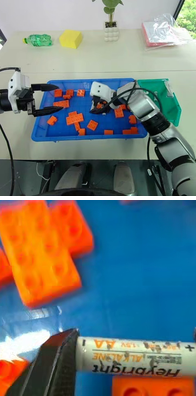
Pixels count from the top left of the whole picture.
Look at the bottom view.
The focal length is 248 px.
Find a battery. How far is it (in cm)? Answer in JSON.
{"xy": [139, 358], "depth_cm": 9.3}
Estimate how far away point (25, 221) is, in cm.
14.4
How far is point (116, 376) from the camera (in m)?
0.102
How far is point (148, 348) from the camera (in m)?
0.094
